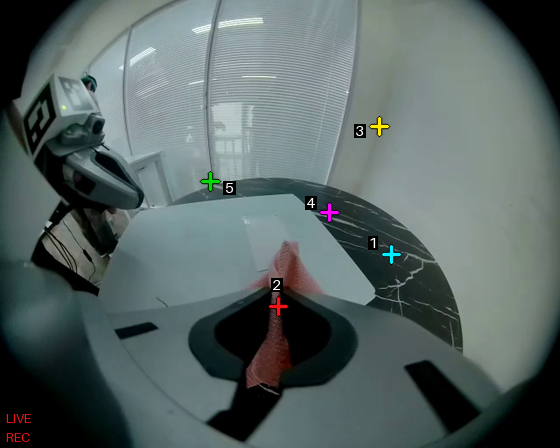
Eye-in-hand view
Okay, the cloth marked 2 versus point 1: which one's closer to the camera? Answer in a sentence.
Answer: Looking at the cloth marked 2 and point 1, the camera sits closer to the cloth marked 2.
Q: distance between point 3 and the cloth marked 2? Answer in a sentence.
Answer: Between point 3 and the cloth marked 2, the distance is 1.320 metres.
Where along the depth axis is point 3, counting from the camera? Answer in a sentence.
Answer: The camera is separated from point 3 by 0.754 metres.
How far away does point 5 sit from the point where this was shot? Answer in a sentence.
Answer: Along the camera's viewing axis, point 5 is 1.183 metres out.
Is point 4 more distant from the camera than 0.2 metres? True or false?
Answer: true
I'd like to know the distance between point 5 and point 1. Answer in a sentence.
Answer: Point 1 lies at a distance from point 5 of about 1.406 metres.
